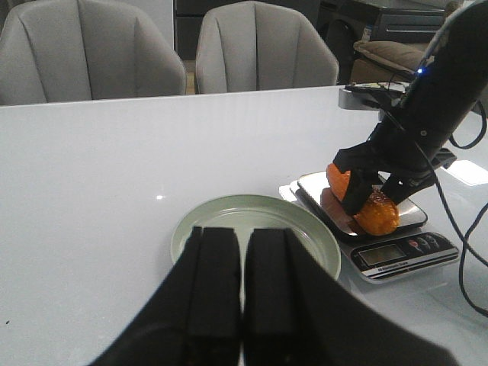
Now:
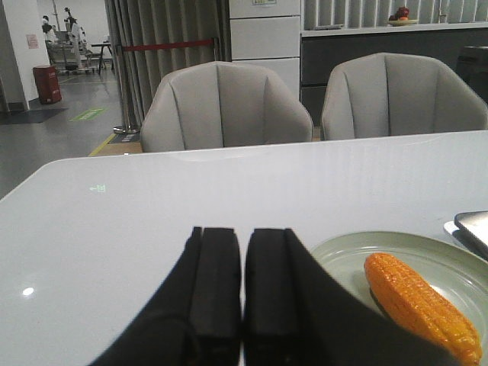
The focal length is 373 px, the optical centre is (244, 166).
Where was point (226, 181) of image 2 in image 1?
[96, 142]
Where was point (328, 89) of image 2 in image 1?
[201, 36]
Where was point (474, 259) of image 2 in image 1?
[307, 215]
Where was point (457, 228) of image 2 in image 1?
[298, 187]
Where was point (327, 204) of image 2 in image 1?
[198, 166]
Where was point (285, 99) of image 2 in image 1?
[157, 44]
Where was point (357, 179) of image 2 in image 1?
[226, 138]
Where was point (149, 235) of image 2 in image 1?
[13, 210]
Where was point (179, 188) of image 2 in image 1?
[43, 152]
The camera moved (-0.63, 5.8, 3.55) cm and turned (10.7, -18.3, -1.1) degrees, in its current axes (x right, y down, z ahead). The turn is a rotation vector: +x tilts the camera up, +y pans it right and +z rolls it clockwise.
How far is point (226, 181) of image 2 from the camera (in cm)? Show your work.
Same point in image 1: (96, 142)
Lens distortion: small
Without the rotation = (96, 142) rotated by (-10.7, 18.3, 1.1) degrees = (222, 210)
Shift in y = 210 - 181 = 29 px
Pixels from centre = 210 - 166 = 44 px
Depth = (focal length * move down - pixels from centre * move ahead) / shift = (373 * 5.8 - 44 * 3.55) / 29 = (2163.4 - 156.2) / 29 = 2007.2 / 29 = 69.2 cm
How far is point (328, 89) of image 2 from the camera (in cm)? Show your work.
Same point in image 1: (201, 36)
Lens distortion: small
Without the rotation = (201, 36) rotated by (-10.7, 18.3, 1.1) degrees = (323, 110)
Shift in y = 110 - 89 = 21 px
Pixels from centre = 110 - 166 = -56 px
Depth = (focal length * move down - pixels from centre * move ahead) / shift = (373 * 5.8 - (-56) * 3.55) / 21 = (2163.4 - (-198.8)) / 21 = 2362.2 / 21 = 112.5 cm
